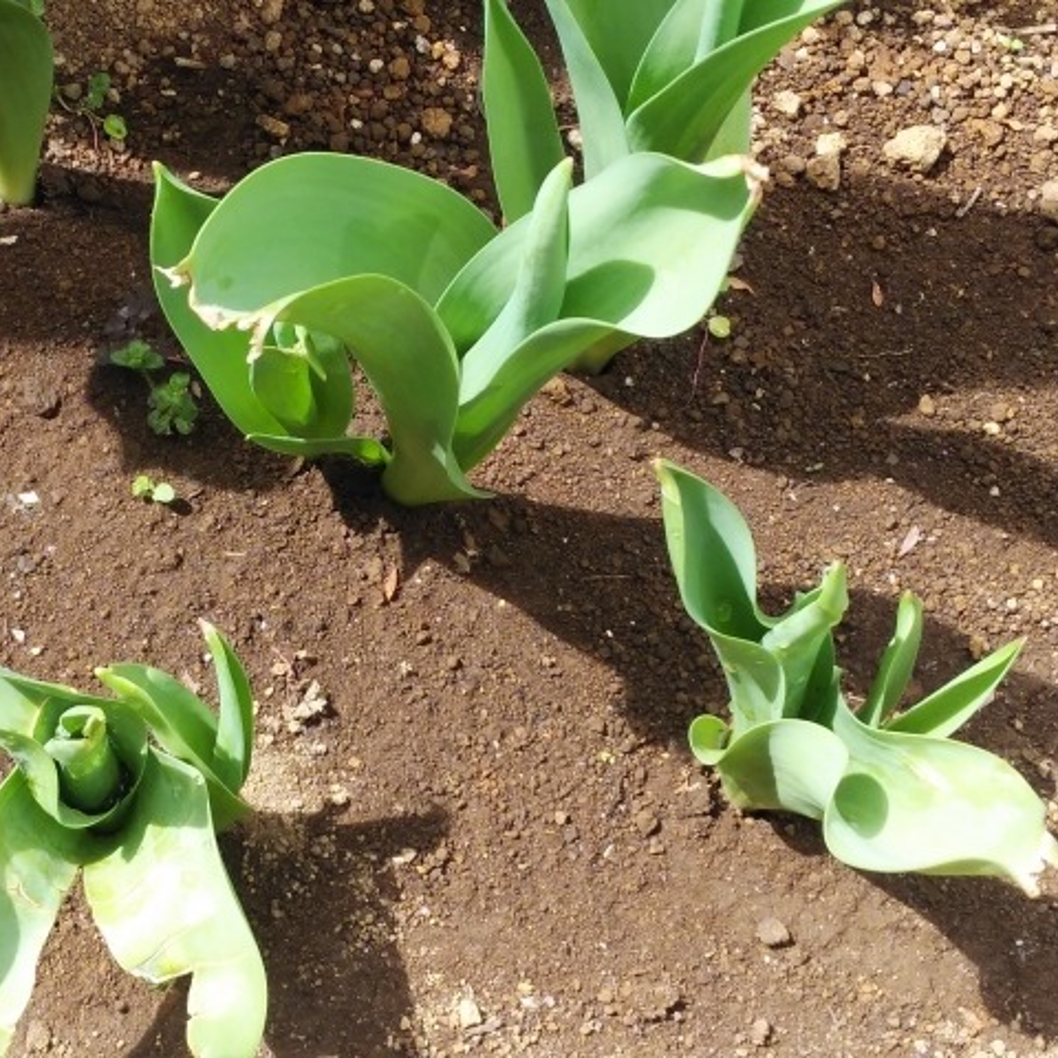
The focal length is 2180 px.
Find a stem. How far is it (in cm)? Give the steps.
Position in the image: (84, 759)
Edge pixels: (73, 706), (95, 810)
Apparent size = √((95 − 73)² + (810 − 706)²) = 106 px
Real size ≈ 3.4 cm
Depth = focal length × real size ÷ apparent size = 2180 × 3.4 ÷ 106 = 69.9 cm
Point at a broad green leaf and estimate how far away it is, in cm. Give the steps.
Position in the image: (327, 234)
Edge pixels: (173, 270), (483, 214)
Apparent size = √((483 − 173)² + (270 − 214)²) = 315 px
Real size ≈ 10.1 cm
Depth = focal length × real size ÷ apparent size = 2180 × 10.1 ÷ 315 = 69.9 cm
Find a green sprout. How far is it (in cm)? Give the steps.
Position in the image: (838, 739)
Edge pixels: (657, 474), (1037, 893)
Apparent size = √((1037 − 657)² + (893 − 474)²) = 566 px
Real size ≈ 18.4 cm
Depth = focal length × real size ÷ apparent size = 2180 × 18.4 ÷ 566 = 70.9 cm
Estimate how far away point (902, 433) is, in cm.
90.0
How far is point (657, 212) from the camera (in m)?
0.663
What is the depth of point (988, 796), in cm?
66.3
